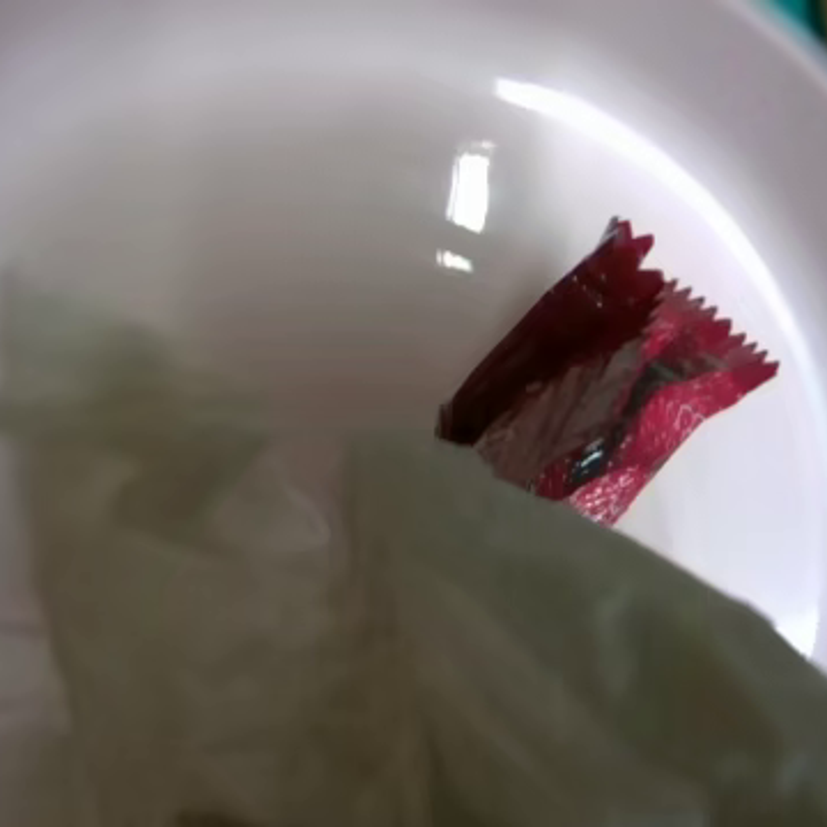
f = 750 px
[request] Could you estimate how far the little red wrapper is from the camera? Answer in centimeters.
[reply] 9.6 cm
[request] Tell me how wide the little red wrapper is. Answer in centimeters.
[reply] 3.5 cm
